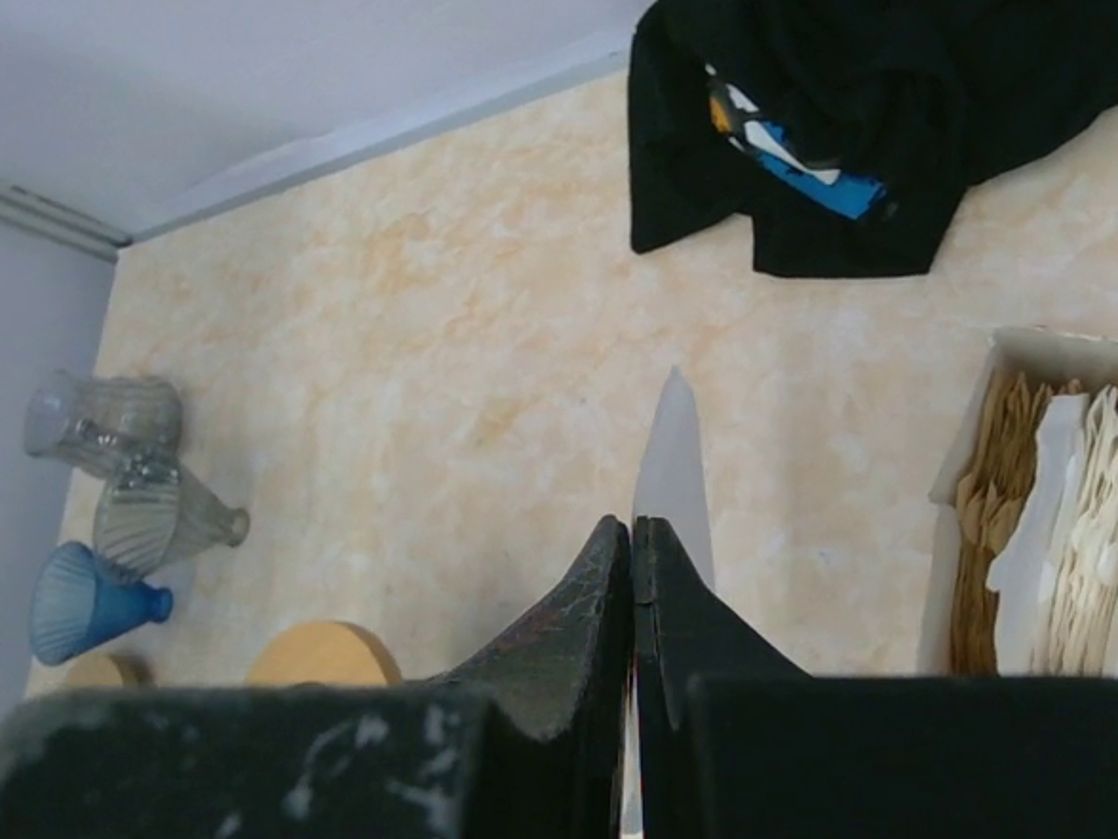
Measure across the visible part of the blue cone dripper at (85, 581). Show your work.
Actual size ~ 8.4 cm
Opposite edges: (70, 543), (109, 640)
Size in the image = sqrt((109 - 70)**2 + (640 - 543)**2) = 105 px
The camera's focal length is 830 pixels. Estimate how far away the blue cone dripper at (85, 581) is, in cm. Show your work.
Depth = focal length * actual size / size in the image = 830 * 8.4 / 105 = 66.4 cm
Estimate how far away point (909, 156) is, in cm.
39.5
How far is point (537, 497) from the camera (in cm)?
53.2
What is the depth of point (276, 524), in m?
0.654
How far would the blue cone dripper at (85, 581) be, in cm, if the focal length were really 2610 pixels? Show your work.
Depth = focal length * actual size / size in the image = 2610 * 8.4 / 105 = 208.8 cm
